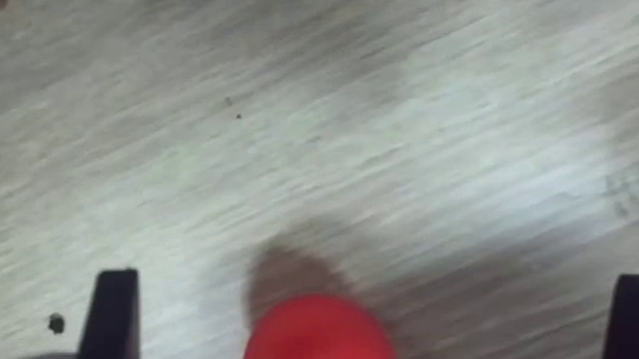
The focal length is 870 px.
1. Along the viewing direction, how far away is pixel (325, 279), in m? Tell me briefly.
From the lens, pixel (325, 279) is about 0.237 meters away.
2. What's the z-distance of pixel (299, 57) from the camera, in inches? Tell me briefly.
Relative to the camera, pixel (299, 57) sits at a depth of 8.6 inches.
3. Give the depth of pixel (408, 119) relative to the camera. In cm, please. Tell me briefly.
The z-distance from the camera to pixel (408, 119) is 22.6 centimeters.
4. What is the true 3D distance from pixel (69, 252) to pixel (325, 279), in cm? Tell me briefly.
Pixel (69, 252) and pixel (325, 279) sit about 7.0 centimeters from each other.
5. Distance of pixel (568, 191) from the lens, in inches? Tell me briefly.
The range from the camera to pixel (568, 191) is 9.3 inches.
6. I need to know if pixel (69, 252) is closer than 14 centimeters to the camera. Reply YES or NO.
NO
